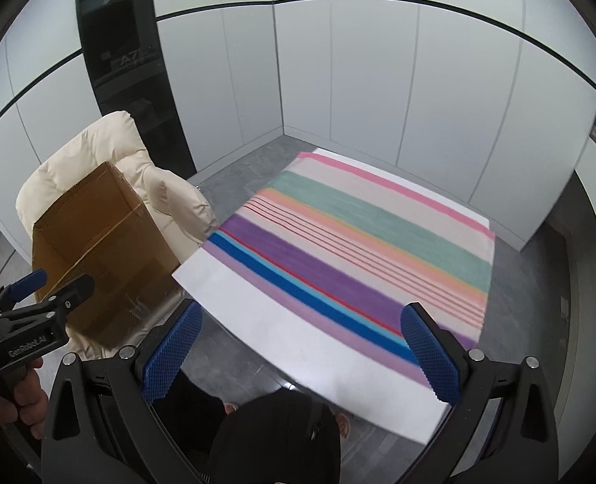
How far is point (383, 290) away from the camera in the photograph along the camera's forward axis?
398 millimetres

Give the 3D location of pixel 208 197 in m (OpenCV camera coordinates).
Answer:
(-0.520, -0.258, 1.301)

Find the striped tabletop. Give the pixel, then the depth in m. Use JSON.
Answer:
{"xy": [349, 261], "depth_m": 0.440}

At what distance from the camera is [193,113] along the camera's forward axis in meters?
1.081

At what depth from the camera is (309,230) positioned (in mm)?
492

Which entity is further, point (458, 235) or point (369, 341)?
point (458, 235)

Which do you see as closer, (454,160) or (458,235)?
(458,235)

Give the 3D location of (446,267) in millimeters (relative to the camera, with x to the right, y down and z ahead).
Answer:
(298, 55, 413)

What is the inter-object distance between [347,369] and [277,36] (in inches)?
67.26

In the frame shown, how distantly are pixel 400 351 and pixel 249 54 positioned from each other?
156.4 centimetres

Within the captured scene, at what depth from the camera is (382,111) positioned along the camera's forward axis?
3.542 ft

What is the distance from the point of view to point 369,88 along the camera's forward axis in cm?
102.7

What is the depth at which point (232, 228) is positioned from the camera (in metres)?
0.505

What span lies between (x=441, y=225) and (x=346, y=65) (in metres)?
1.056

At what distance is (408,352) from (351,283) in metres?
0.158

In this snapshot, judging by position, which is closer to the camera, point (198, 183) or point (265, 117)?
point (198, 183)

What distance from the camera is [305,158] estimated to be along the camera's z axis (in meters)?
0.661

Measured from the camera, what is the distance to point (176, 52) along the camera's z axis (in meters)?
0.777
